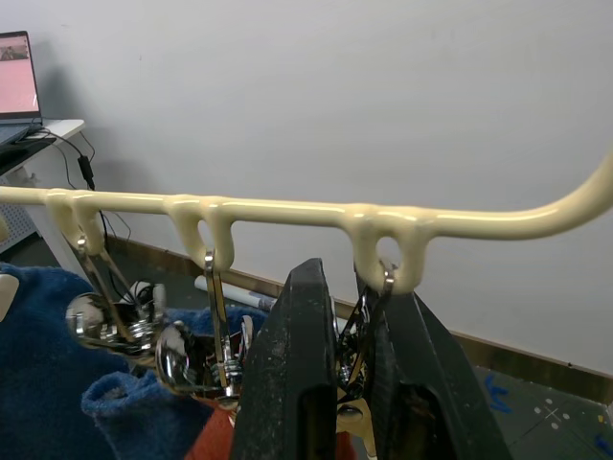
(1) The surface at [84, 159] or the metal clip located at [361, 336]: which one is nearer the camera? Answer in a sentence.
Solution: Comparing the surface at [84, 159] and the metal clip located at [361, 336], the smaller distance from the camera belongs to the metal clip located at [361, 336].
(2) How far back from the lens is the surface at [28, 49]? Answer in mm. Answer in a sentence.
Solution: The estimated depth of the surface at [28, 49] from the camera is 953 millimetres.
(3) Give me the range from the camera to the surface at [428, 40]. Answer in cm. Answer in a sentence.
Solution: Looking through the camera, the surface at [428, 40] is about 65.8 centimetres away.
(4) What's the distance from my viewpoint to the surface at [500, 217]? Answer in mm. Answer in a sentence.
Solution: The surface at [500, 217] has a depth from the camera of 62 millimetres.
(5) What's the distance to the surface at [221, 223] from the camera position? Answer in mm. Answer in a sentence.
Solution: Looking through the camera, the surface at [221, 223] is about 75 millimetres away.
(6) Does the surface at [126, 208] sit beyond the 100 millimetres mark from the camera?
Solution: No.
